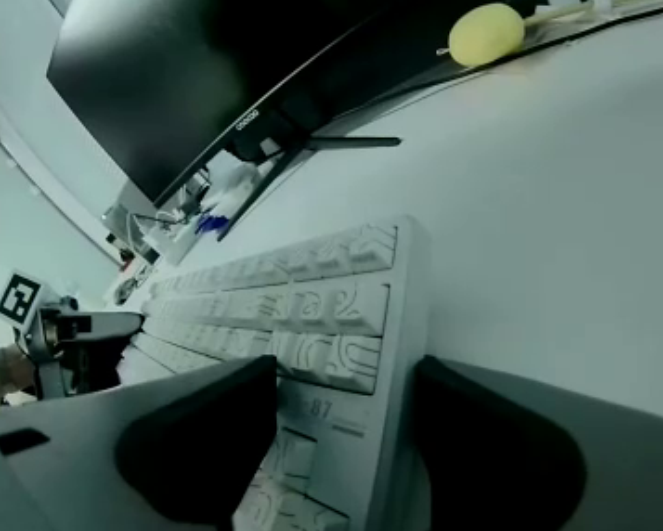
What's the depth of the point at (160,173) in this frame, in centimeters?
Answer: 45.2 centimeters
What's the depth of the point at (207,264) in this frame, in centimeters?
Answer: 43.3 centimeters
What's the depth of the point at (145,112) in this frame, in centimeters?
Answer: 36.1 centimeters
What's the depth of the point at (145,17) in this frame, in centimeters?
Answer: 24.6 centimeters
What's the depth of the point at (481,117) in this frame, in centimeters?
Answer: 19.6 centimeters
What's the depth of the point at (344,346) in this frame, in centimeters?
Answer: 9.1 centimeters
